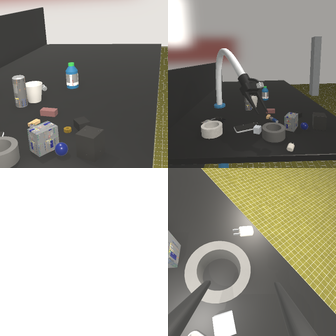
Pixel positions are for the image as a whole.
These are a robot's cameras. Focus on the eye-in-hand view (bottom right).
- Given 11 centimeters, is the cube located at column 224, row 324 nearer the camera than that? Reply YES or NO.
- NO
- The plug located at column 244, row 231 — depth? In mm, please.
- 273 millimeters
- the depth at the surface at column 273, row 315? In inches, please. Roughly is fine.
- 9 inches
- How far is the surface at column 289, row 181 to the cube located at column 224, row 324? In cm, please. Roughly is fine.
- 188 centimeters
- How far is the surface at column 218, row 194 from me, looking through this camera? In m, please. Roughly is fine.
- 0.34 meters
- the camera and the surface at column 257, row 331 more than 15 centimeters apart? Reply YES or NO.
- YES
